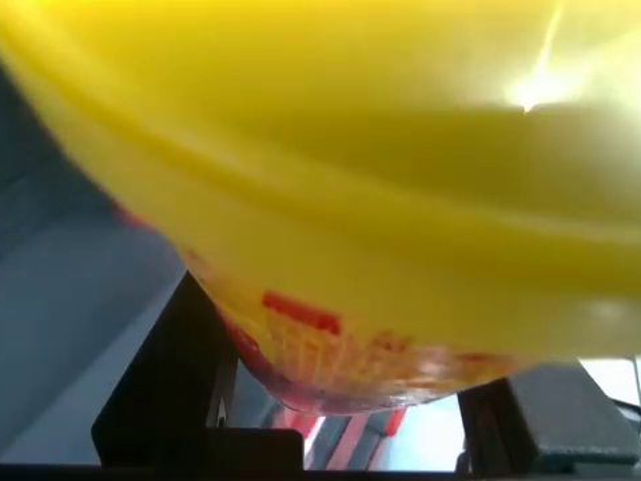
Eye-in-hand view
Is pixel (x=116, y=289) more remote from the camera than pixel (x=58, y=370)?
yes
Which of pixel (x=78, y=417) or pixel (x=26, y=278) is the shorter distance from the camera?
pixel (x=78, y=417)
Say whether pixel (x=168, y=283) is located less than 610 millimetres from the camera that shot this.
yes
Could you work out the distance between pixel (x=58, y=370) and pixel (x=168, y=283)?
101 millimetres
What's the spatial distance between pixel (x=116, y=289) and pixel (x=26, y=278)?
75 millimetres
